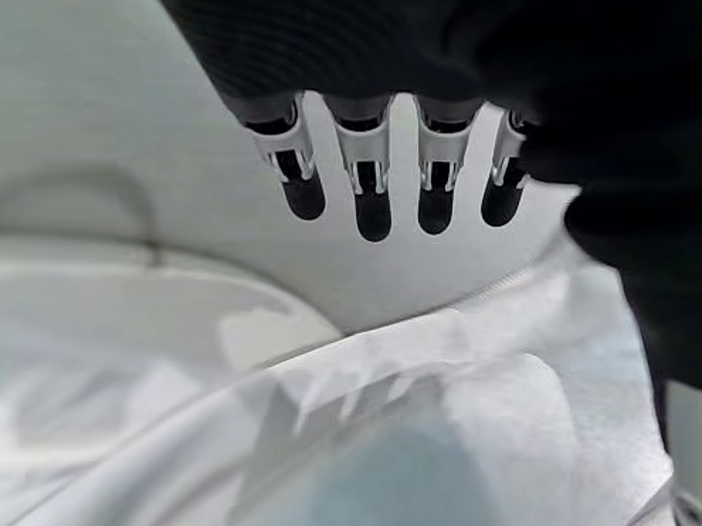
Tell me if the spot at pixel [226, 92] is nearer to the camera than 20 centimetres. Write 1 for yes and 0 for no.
1

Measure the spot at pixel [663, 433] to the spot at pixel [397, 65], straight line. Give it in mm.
79 millimetres

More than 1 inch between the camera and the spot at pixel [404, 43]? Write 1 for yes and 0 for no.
1

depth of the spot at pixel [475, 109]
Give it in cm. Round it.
12 centimetres

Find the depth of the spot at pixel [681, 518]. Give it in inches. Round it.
3 inches

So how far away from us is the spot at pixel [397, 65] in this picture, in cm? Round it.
8 centimetres

